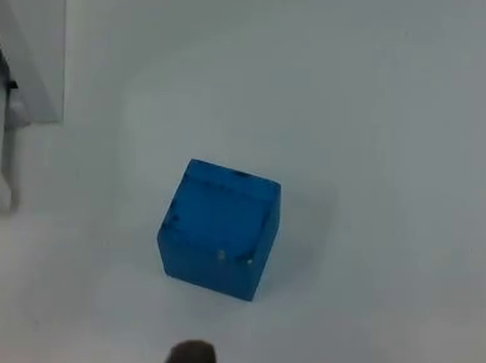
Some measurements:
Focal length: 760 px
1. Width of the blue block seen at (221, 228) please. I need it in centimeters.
6.0 cm
